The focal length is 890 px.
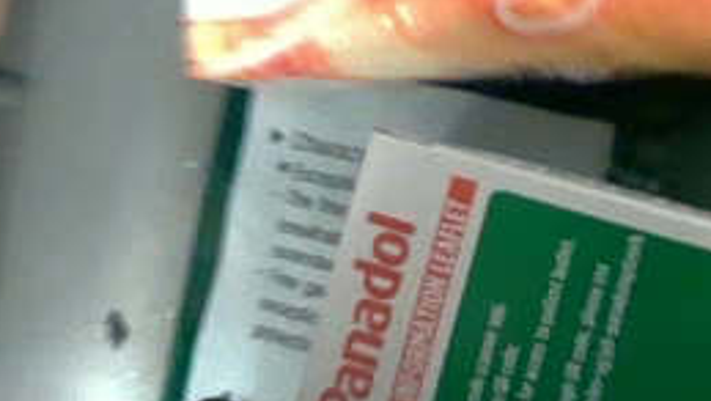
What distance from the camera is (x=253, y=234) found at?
12.5 centimetres

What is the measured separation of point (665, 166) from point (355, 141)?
1.62 inches

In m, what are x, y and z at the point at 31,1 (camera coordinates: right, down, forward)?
(-0.042, -0.026, 0.124)

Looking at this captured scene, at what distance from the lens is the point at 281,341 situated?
122mm

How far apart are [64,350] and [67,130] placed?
0.098ft

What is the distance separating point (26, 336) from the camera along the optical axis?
13.0 centimetres

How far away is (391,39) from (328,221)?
3.3cm

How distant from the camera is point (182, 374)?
12.8cm

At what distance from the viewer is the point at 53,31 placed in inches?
4.99

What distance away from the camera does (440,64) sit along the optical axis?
0.096 metres

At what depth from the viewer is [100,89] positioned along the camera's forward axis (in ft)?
0.425

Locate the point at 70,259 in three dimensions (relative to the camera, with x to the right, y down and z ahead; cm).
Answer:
(-3.8, 0.8, 13.1)

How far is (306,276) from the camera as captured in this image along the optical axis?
122 mm

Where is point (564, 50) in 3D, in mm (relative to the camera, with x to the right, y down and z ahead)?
(22, -16, 92)

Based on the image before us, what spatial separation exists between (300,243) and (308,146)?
0.043 feet

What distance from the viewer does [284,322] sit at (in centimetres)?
12.3
